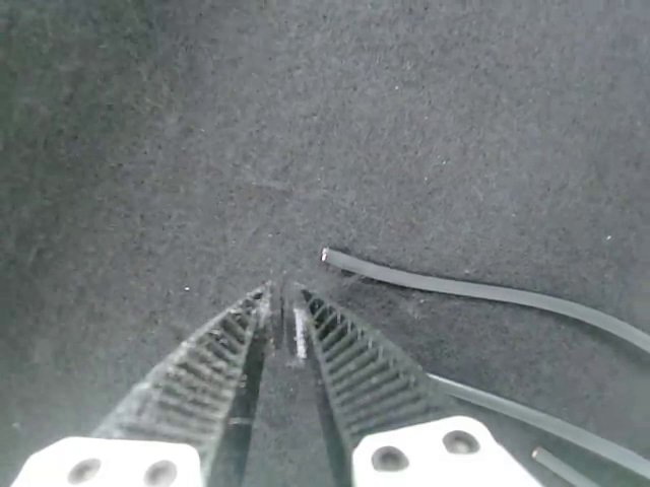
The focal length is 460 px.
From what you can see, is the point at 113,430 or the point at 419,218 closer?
the point at 113,430

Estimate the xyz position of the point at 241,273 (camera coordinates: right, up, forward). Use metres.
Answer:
(-0.025, -0.012, 0.148)

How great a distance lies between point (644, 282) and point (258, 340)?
0.130 m

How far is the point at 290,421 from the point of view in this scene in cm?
15.2

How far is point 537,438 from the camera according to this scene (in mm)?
156

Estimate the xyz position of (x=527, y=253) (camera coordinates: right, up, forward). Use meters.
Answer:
(0.068, -0.005, 0.151)

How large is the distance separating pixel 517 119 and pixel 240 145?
88 mm

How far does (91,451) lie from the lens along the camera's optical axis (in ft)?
0.240

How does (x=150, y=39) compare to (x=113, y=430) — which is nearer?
(x=113, y=430)

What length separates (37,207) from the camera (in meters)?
0.145

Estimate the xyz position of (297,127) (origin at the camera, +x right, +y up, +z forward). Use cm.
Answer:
(-0.7, 3.5, 14.5)

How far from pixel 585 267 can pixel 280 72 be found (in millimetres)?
117

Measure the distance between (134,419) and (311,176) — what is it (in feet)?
0.289

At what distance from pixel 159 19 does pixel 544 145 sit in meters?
0.126

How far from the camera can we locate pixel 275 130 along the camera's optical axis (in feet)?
0.476

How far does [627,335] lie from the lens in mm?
154

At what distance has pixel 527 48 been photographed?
0.145 m

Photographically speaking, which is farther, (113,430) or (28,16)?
(28,16)

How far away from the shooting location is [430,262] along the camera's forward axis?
0.150 meters

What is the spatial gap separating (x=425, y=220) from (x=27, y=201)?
0.125 m

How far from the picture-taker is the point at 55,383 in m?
0.149
